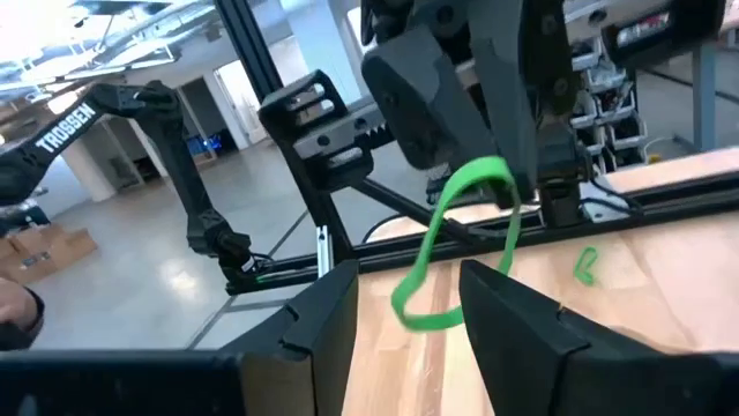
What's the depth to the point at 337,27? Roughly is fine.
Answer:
515 centimeters, roughly.
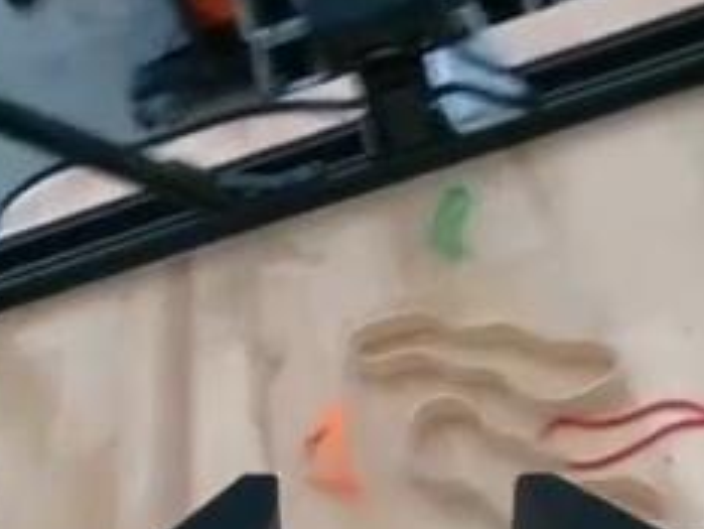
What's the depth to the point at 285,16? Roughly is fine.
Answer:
226 centimeters, roughly.
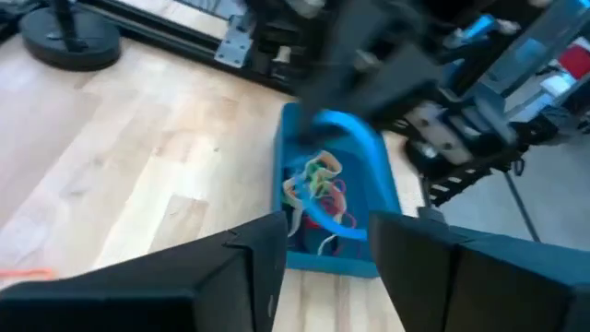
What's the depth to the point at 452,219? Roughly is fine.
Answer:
179 centimeters, roughly.
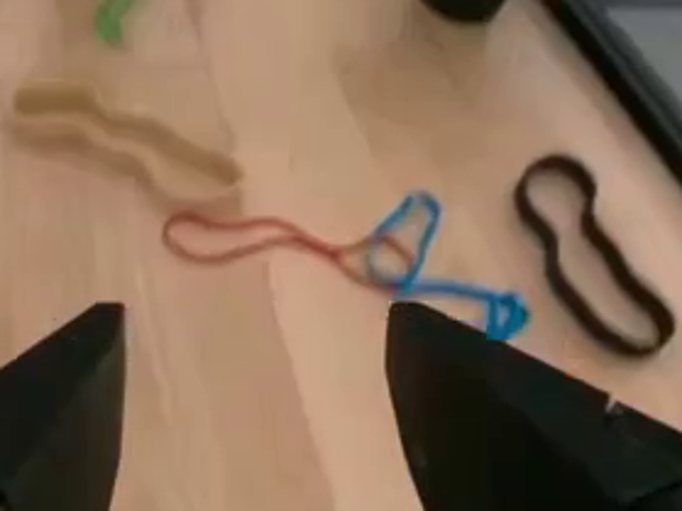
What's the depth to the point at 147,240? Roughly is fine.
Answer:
43 centimeters, roughly.
